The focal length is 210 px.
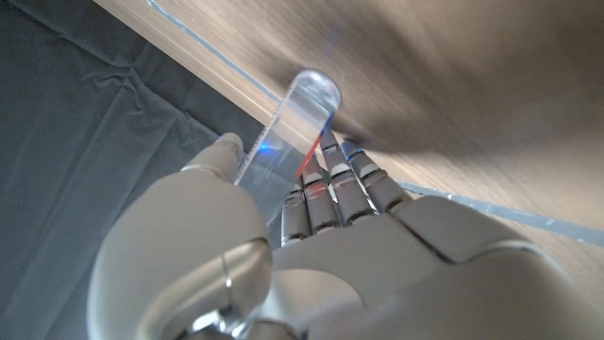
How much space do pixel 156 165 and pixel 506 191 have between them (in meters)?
0.518

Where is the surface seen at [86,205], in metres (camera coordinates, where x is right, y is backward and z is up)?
(-0.427, -0.425, -0.055)

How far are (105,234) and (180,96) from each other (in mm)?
308

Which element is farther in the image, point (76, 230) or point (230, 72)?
point (76, 230)

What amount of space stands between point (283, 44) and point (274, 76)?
48 millimetres

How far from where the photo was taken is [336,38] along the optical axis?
0.080m

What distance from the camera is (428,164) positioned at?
127 mm

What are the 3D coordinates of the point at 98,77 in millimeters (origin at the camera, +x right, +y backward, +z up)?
(-380, -402, 172)

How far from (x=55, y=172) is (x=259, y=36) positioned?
0.542m

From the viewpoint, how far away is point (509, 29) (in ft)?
0.148

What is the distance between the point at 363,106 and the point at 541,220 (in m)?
0.102

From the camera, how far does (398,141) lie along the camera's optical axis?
0.406ft

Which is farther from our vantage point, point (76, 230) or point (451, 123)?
point (76, 230)

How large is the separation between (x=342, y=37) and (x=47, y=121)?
23.05 inches

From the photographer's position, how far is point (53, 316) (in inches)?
17.35

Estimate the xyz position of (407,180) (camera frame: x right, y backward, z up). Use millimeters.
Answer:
(95, -182, -4)

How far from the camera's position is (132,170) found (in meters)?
0.430

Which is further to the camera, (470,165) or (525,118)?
(470,165)

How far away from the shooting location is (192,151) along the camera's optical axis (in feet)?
1.461

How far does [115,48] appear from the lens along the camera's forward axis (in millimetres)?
401

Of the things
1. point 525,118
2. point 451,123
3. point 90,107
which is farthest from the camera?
point 90,107

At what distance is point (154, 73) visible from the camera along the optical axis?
41.6 cm

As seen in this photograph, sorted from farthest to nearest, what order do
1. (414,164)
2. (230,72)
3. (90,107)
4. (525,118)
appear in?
(90,107) > (230,72) > (414,164) > (525,118)
